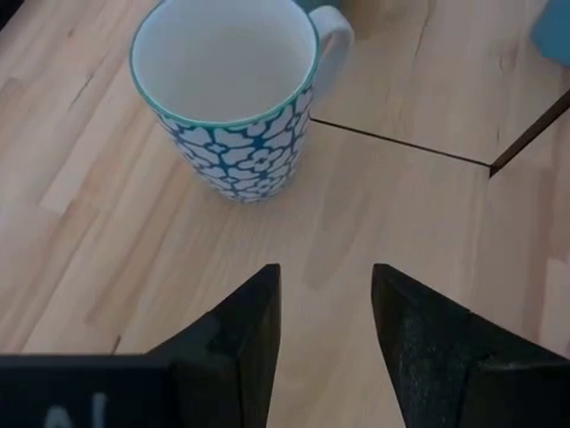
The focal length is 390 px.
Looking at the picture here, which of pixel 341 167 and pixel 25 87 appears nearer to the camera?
pixel 341 167

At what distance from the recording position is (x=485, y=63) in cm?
35.5

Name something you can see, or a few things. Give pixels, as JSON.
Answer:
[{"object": "blue-patterned mug", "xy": [233, 95]}]

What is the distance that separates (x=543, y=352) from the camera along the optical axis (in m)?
0.06

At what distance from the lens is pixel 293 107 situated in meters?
0.17

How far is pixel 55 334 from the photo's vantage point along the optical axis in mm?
275

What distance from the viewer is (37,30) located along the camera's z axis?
377 millimetres

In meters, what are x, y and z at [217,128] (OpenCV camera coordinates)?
(-0.027, -0.035, 0.160)

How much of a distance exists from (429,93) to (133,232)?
28.0 centimetres

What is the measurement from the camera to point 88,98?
13.68 inches

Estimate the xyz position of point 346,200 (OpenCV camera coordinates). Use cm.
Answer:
(4.9, -1.1, 30.6)

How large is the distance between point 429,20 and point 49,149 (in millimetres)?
371

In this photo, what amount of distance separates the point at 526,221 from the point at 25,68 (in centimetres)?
46.0

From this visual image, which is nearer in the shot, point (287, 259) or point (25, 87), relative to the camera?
point (287, 259)

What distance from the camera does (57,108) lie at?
0.34 m

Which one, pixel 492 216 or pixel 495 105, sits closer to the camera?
pixel 492 216

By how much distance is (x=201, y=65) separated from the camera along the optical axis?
18.5 cm
